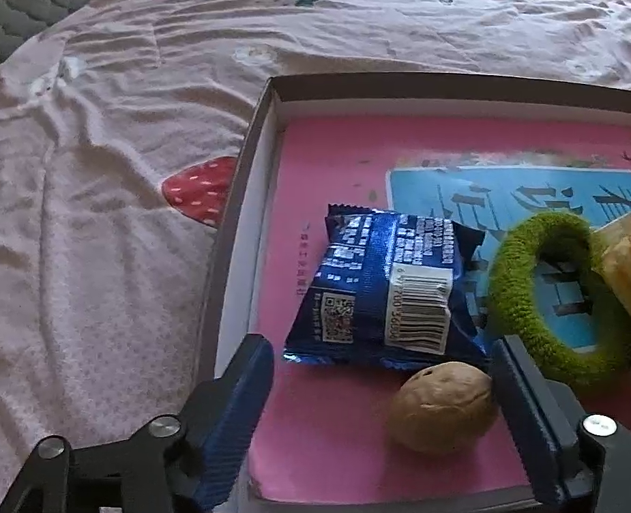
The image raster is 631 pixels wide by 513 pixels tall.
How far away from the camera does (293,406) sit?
14.4cm

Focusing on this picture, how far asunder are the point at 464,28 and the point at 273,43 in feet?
0.56

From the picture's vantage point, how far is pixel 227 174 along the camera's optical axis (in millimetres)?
228

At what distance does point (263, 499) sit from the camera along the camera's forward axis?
4.73 inches

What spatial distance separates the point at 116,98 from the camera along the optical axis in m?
0.29

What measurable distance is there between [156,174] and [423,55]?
0.21 metres

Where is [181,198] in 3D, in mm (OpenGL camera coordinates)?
(-73, 30, -217)

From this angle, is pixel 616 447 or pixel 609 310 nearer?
pixel 616 447

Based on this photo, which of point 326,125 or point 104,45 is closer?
point 326,125

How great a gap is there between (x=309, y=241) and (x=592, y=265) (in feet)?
0.41

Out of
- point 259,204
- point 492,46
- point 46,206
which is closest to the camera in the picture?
point 259,204

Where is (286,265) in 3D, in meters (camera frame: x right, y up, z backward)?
(-0.013, -0.004, -0.184)

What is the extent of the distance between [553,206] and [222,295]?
16.5 centimetres

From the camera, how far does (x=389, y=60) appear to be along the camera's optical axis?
270 millimetres

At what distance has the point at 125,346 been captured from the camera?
0.541 ft

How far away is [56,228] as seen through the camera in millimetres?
211

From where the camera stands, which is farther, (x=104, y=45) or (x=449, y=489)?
(x=104, y=45)

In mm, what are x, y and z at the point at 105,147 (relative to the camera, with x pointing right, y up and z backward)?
(-143, 69, -250)

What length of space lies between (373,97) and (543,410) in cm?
21.1

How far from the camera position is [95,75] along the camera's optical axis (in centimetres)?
32.8

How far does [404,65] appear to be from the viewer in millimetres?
269

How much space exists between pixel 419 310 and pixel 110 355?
12.9 cm

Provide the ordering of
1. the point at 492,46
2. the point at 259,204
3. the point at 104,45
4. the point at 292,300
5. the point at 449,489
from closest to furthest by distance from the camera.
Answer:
the point at 449,489, the point at 292,300, the point at 259,204, the point at 492,46, the point at 104,45
